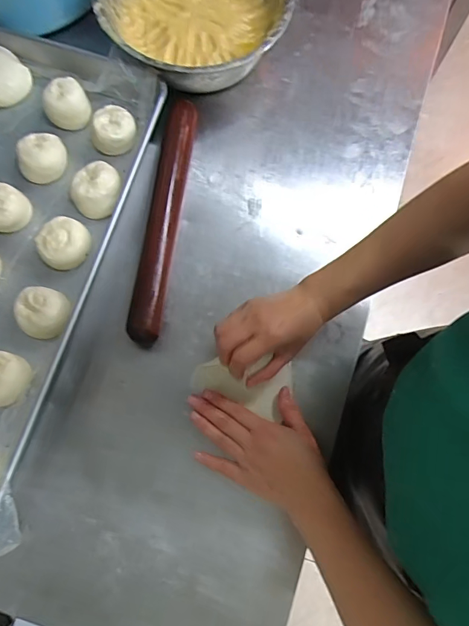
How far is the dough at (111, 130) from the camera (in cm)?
53.0
